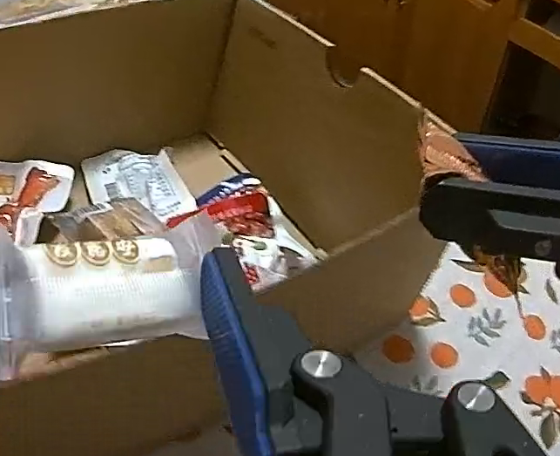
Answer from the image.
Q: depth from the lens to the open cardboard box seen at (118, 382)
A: 16.7 centimetres or so.
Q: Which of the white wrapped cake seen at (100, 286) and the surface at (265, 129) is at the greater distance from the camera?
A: The surface at (265, 129) is the more distant one.
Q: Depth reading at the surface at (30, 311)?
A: 10.4 centimetres or so.
